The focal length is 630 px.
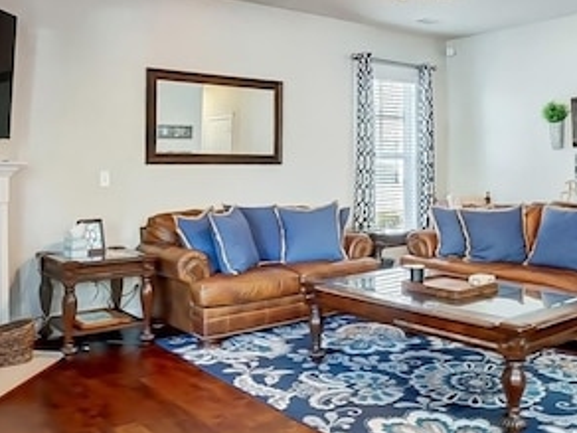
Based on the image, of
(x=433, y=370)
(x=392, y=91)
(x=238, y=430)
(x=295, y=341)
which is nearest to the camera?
(x=238, y=430)

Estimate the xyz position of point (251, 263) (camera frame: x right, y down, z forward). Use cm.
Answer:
(-27, 34, 467)

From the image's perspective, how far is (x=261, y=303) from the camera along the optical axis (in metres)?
4.38

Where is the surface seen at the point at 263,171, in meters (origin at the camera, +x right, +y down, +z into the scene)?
(-0.22, -0.41, 5.54)

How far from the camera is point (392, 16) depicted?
18.9 ft

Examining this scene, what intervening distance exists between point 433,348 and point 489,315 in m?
0.98

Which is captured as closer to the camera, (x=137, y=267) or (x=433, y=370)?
(x=433, y=370)

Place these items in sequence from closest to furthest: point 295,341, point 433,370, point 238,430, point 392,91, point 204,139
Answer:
1. point 238,430
2. point 433,370
3. point 295,341
4. point 204,139
5. point 392,91

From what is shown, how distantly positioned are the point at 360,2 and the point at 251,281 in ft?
8.57

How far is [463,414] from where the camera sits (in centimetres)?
297

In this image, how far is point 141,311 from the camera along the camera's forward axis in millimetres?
4756

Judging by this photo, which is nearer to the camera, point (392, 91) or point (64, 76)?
point (64, 76)

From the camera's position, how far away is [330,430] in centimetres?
285

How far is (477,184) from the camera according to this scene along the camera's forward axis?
6.63 metres

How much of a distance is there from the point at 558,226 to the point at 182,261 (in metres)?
2.67

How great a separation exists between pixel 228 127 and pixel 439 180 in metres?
2.73

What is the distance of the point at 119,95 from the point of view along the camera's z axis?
4.68 m

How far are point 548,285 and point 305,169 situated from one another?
8.11ft

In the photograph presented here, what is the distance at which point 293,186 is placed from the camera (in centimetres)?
575

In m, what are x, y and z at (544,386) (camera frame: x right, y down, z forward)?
(1.32, 0.87, 3.30)

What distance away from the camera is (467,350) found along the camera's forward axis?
3.89m

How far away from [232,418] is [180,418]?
239 millimetres

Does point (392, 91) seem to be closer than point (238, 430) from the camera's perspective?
No
